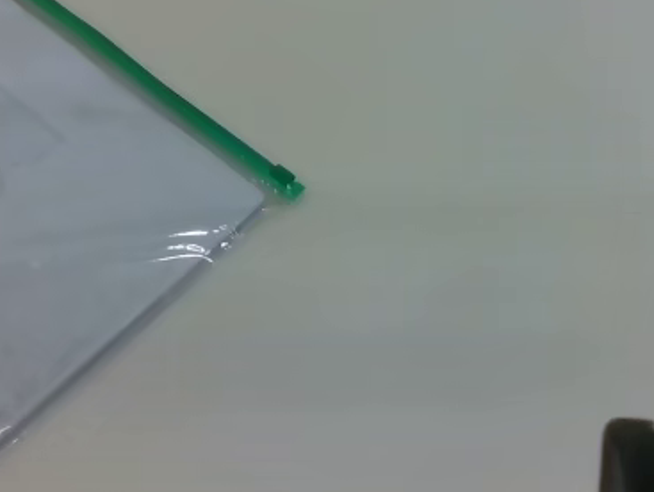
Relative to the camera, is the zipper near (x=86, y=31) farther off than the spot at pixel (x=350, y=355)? yes
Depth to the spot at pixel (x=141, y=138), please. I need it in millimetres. 563
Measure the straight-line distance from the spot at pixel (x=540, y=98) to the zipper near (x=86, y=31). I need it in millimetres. 249
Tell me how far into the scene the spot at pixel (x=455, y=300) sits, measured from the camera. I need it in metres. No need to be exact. 0.52
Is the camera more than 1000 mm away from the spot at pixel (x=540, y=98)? no
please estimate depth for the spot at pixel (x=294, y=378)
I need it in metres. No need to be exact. 0.50
